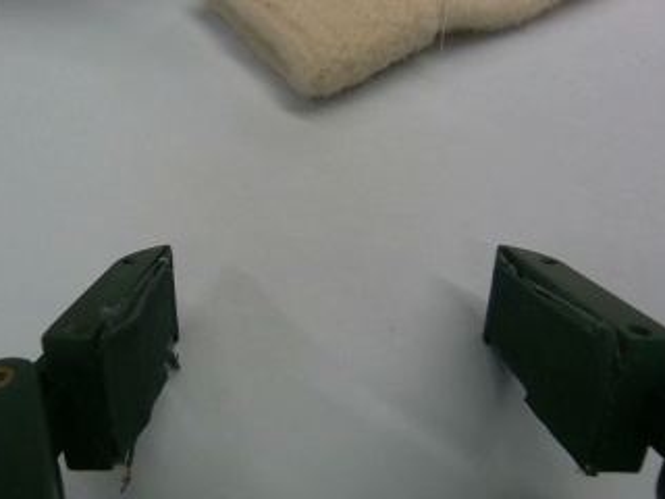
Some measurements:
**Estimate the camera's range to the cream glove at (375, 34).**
It's roughly 0.136 m from the lens.

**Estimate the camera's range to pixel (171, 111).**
That's 0.137 m.

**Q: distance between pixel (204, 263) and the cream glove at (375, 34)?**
It comes to 0.084 m.

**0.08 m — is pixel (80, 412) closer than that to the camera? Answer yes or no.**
yes

